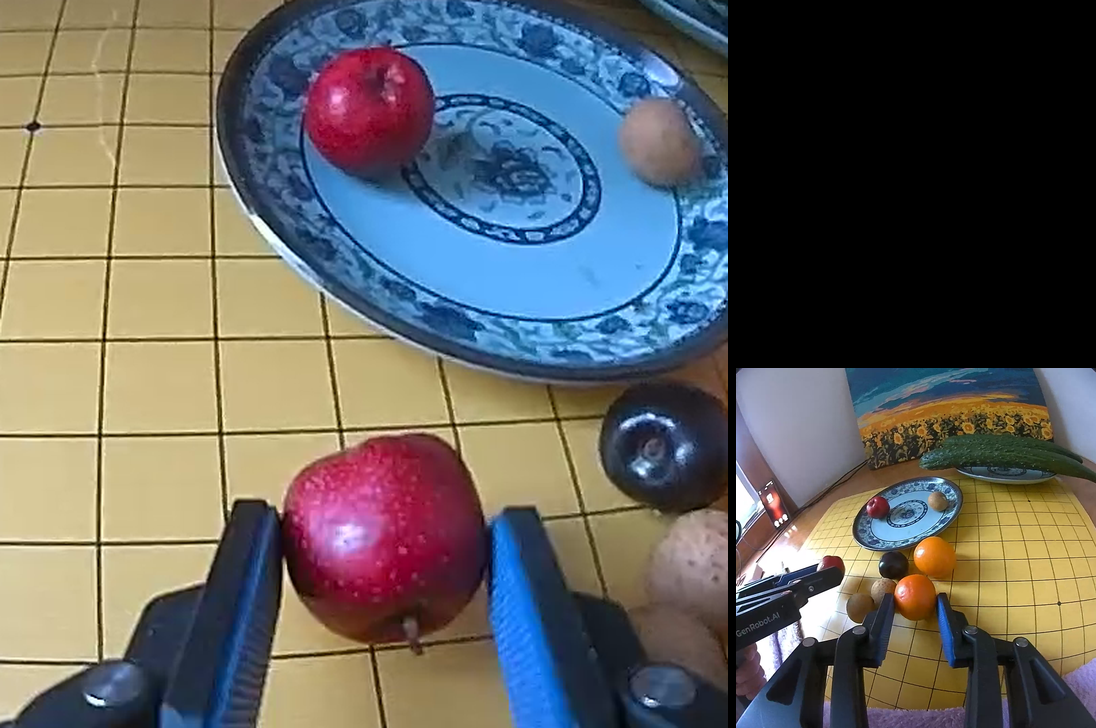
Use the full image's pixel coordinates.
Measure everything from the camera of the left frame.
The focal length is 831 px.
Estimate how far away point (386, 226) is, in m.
0.192
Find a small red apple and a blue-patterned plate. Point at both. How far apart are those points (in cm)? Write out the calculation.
Small red apple: pixel (367, 110), depth: about 18.1 cm
Blue-patterned plate: pixel (695, 258), depth: about 20.4 cm
Gap across the image: about 9.0 cm
Depth gap = 20.4 - 18.1 = 2.3 cm
Straight-line distance = sqrt(gap across the image^2 + depth gap^2) = sqrt(9.0^2 + 2.3^2) = 9.3 cm
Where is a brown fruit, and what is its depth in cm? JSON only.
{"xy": [657, 139], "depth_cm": 20.8}
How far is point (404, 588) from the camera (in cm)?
11.0
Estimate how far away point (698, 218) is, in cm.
21.4
